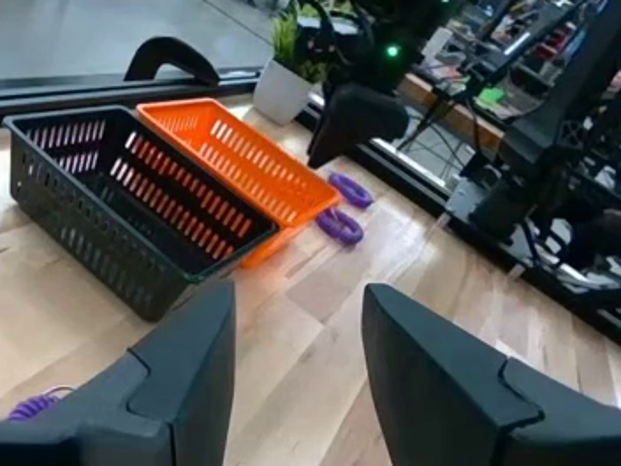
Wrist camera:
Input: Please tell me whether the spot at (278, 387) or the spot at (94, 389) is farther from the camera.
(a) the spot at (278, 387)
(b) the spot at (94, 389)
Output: a
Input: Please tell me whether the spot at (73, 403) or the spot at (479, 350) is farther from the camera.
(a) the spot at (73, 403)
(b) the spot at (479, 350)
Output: b
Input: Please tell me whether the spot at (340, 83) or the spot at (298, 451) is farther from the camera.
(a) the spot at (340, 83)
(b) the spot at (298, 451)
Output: a
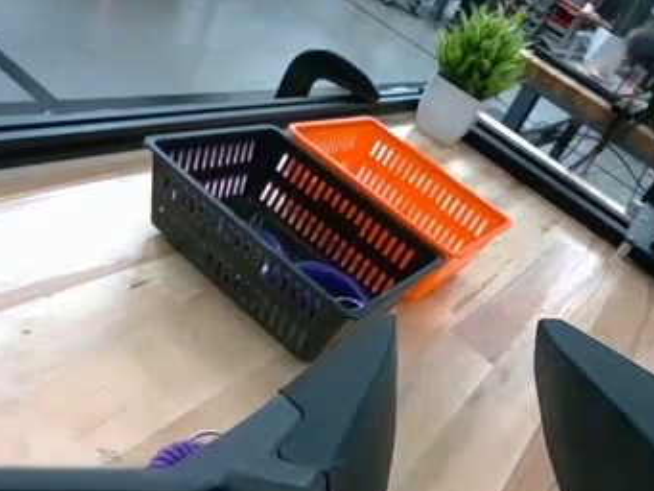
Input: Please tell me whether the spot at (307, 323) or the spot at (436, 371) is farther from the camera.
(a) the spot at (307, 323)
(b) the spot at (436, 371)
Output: b
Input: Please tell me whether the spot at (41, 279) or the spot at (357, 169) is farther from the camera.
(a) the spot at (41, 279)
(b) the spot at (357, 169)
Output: b
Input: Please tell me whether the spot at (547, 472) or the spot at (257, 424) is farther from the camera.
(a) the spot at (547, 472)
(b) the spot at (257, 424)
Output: a
